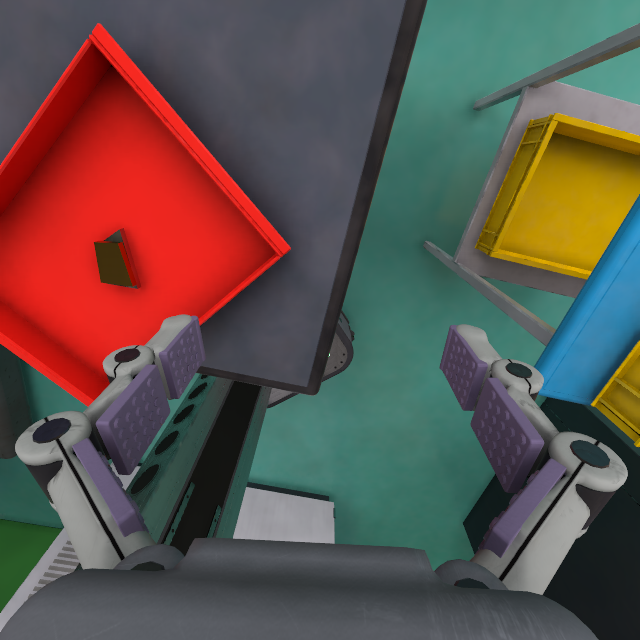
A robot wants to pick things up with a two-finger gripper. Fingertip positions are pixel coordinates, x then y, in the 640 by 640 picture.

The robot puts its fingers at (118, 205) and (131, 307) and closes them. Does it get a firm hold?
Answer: Yes

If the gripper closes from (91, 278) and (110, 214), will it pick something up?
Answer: No

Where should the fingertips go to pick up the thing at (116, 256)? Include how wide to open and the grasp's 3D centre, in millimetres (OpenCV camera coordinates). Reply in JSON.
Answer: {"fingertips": [[90, 262], [145, 259]], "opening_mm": 48, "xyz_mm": [-172, -50, 270]}

